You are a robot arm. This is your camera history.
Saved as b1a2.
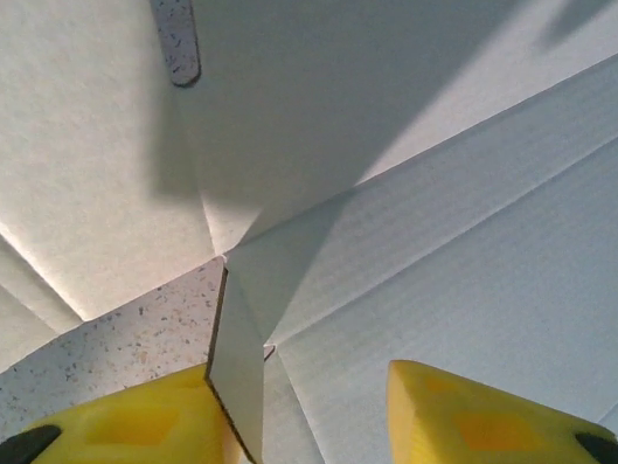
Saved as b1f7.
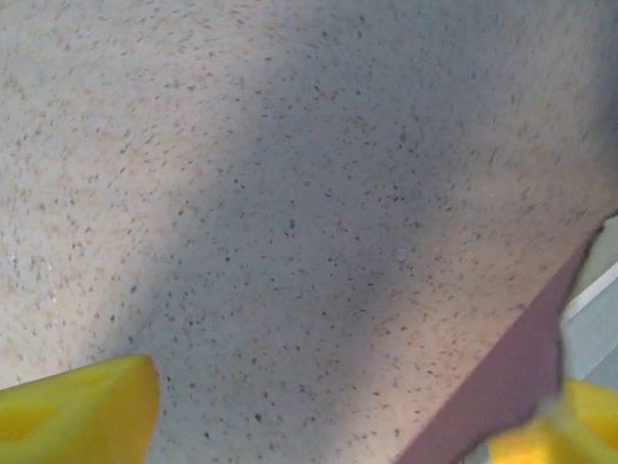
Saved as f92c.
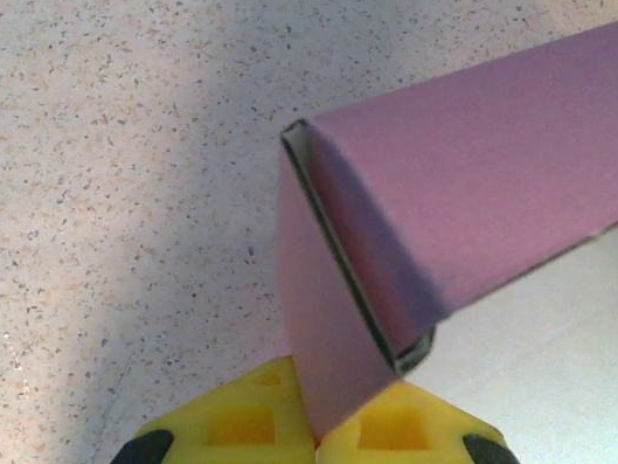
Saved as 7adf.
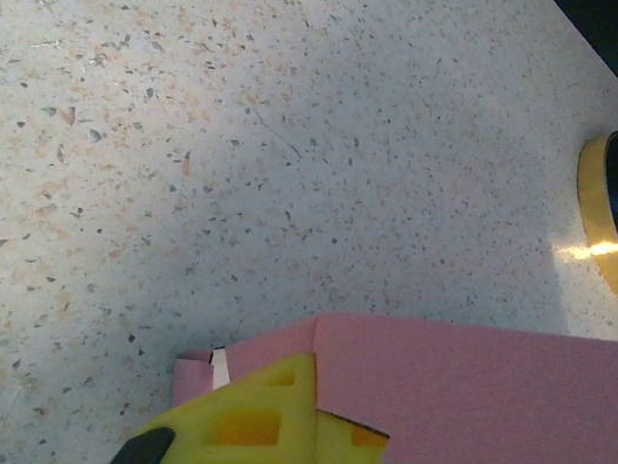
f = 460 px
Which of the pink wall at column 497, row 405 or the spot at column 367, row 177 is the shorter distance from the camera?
pink wall at column 497, row 405

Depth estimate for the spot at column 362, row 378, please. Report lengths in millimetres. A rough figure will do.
69

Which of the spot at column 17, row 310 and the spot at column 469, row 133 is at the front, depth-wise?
spot at column 17, row 310

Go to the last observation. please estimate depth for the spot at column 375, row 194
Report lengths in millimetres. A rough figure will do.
221

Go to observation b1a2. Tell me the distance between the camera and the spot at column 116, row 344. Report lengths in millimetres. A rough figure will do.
241

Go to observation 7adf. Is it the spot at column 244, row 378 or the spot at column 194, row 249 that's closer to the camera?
spot at column 244, row 378

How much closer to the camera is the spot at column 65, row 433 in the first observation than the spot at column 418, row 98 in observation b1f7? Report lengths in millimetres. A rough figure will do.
214

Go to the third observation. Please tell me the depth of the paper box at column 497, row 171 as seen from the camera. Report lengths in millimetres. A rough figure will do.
55

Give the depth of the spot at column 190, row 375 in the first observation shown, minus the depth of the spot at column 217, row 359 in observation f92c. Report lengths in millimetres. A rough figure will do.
-183

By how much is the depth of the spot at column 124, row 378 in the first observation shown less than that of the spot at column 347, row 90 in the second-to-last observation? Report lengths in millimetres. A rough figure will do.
47

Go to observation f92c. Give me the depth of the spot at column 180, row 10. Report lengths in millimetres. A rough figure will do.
270

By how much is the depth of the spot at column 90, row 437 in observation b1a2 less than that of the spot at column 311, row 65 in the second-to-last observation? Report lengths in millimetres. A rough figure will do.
222

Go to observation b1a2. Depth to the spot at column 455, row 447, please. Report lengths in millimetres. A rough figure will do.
61

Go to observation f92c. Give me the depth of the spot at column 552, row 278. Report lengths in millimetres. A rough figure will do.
193

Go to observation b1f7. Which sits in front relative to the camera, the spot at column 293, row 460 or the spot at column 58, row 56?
spot at column 293, row 460

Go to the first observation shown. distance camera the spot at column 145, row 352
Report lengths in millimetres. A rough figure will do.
241

